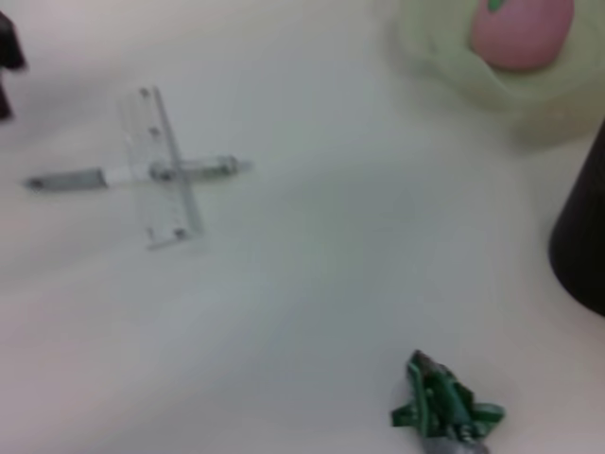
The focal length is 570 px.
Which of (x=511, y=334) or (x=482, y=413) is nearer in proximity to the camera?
(x=482, y=413)

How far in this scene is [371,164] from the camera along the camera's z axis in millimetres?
367

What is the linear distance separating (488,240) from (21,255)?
276 mm

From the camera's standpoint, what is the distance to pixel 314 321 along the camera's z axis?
1.008 ft

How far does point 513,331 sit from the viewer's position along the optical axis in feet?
0.969

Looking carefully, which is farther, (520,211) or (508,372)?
(520,211)

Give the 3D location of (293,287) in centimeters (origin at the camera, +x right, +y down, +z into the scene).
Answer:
(-0.9, 3.3, 32.0)

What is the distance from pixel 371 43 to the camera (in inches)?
17.11

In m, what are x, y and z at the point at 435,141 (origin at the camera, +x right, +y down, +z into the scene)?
(0.082, -0.056, 0.373)

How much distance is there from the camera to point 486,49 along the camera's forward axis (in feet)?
1.283

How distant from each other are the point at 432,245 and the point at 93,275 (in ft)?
0.647

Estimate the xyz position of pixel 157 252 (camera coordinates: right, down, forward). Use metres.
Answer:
(-0.090, 0.014, 0.340)

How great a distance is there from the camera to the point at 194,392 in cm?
29.0

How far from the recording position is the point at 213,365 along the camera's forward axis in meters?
0.298

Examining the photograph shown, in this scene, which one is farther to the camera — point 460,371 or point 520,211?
point 520,211

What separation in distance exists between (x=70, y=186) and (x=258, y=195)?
0.123m

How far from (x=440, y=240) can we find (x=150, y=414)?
18.2 centimetres

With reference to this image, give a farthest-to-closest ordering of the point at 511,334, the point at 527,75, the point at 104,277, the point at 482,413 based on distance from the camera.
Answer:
the point at 527,75 → the point at 104,277 → the point at 511,334 → the point at 482,413

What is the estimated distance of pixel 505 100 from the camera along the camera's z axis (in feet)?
1.155

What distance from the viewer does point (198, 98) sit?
0.416m

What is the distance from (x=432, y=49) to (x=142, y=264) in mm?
245

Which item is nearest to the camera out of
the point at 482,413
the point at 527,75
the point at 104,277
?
the point at 482,413

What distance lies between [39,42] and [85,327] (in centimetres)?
27.5
